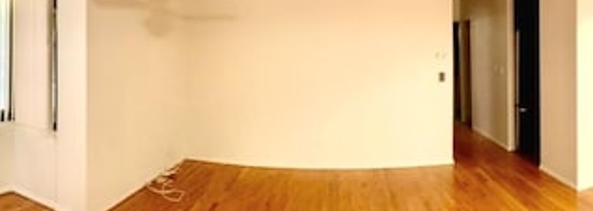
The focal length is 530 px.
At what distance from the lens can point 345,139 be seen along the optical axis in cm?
631

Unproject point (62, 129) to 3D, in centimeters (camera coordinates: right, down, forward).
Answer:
(-197, 21, 464)

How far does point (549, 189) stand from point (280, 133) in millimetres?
3026

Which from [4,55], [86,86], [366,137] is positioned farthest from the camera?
[366,137]

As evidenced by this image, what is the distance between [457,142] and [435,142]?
1621 millimetres

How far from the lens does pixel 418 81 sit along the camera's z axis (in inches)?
247

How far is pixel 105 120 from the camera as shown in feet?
15.5

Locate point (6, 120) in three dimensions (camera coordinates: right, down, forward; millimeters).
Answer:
(-2833, 148, 5403)

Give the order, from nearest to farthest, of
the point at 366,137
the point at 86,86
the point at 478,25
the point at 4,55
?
the point at 86,86
the point at 4,55
the point at 366,137
the point at 478,25

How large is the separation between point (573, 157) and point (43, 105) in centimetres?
509

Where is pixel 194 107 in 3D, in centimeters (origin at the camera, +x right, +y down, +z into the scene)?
(-125, 2, 673)

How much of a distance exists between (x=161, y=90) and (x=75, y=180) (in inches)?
65.7

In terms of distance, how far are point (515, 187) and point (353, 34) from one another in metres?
2.47

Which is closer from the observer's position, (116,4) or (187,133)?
(116,4)

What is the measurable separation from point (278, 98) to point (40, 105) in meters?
2.55

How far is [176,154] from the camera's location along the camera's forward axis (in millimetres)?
6506

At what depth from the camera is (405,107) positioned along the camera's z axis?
20.6 feet

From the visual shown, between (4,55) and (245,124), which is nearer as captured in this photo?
(4,55)

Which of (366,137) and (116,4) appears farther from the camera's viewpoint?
(366,137)

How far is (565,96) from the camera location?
5.36 meters

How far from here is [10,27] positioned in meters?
5.26

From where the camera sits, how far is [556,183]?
17.5ft

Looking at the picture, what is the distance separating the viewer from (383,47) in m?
6.22
